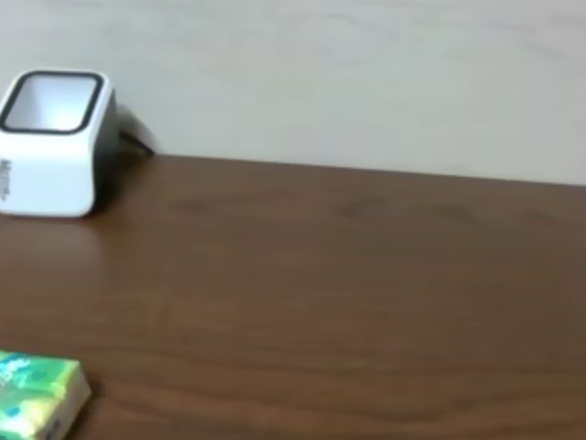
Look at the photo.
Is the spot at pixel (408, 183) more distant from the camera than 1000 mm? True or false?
false
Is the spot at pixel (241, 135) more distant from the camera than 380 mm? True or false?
true
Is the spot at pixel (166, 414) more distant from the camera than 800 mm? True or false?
false
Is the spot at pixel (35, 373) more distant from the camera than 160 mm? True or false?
true
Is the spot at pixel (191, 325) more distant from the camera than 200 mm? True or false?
true
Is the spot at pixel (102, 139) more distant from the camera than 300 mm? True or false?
true
